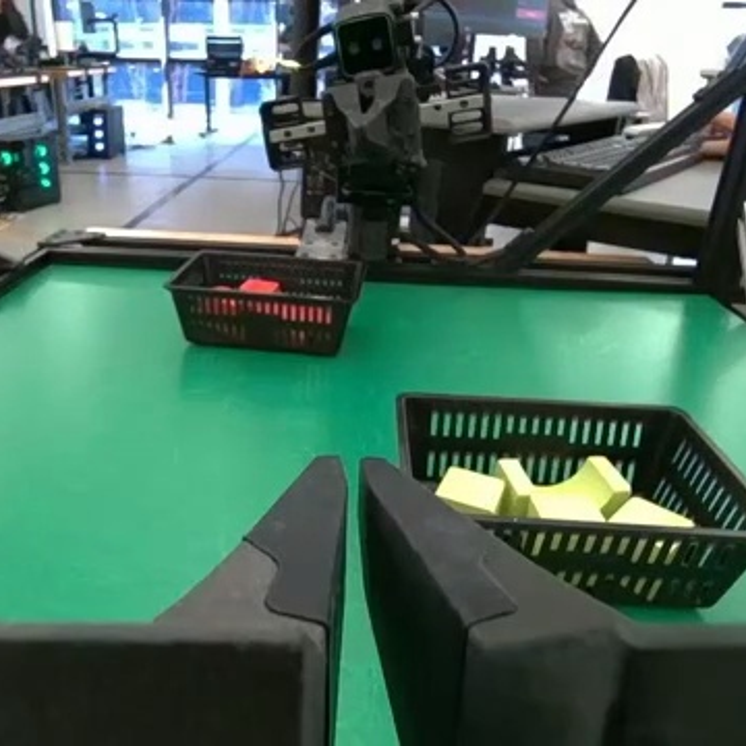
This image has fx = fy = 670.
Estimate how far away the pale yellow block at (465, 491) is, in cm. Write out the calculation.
Real size ≈ 3.1 cm
Endpoints: (440, 484), (500, 501)
Apparent size = √((500 − 440)² + (501 − 484)²) = 62 px
Distance from the camera = focal length × real size / apparent size = 670 × 3.1 / 62 = 33.5 cm
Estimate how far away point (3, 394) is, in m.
0.475
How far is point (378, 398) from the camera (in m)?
0.484
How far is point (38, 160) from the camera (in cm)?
418.3
